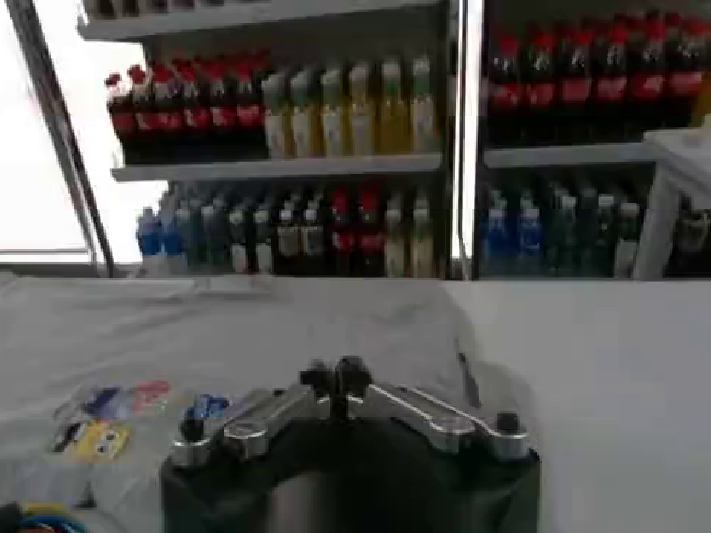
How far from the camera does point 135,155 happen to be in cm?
129.0

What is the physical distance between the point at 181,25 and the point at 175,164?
33.5 centimetres

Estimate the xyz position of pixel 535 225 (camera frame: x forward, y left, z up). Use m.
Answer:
(1.195, -0.432, 0.099)

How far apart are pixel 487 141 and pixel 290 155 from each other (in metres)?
0.48

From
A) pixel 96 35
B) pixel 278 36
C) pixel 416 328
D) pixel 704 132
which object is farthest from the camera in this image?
pixel 278 36

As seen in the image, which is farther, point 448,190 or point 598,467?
point 448,190

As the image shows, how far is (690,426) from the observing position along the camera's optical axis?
0.31 metres

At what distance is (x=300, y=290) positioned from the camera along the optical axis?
0.49m

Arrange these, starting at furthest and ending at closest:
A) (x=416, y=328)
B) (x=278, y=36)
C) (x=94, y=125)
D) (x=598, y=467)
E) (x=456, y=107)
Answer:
(x=94, y=125), (x=278, y=36), (x=456, y=107), (x=416, y=328), (x=598, y=467)

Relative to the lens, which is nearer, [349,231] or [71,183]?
[349,231]

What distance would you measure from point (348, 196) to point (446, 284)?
85.1 cm

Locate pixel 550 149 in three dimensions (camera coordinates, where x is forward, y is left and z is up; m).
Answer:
(1.108, -0.436, 0.260)

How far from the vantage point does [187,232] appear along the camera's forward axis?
133.5cm

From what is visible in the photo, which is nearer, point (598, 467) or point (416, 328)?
point (598, 467)

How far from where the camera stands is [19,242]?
2.27 meters

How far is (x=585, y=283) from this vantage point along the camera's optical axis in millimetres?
465

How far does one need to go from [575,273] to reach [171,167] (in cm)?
107.6

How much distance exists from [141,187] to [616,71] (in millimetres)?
1774

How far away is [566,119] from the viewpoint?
3.676ft

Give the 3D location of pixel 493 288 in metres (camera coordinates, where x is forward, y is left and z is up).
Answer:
(0.468, -0.131, -0.022)

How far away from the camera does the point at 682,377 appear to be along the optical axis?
34.6cm

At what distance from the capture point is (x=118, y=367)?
390mm

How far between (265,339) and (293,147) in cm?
88.3
